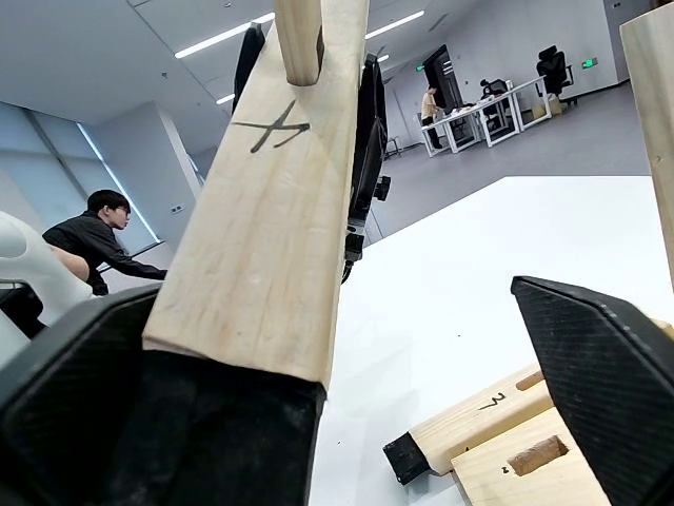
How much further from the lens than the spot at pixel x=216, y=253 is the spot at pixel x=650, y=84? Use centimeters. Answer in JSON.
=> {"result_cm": 10.3}
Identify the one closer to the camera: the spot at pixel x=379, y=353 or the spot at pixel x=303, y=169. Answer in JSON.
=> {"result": "spot at pixel x=303, y=169"}
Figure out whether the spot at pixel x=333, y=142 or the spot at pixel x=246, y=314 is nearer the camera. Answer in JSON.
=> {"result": "spot at pixel x=246, y=314"}
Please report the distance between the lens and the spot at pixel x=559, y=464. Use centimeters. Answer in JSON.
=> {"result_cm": 19.2}
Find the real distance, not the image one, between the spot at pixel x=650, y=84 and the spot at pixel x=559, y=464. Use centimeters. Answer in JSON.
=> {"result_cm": 23.0}
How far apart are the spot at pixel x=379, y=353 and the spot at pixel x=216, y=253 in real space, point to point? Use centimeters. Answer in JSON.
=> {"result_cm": 36.0}
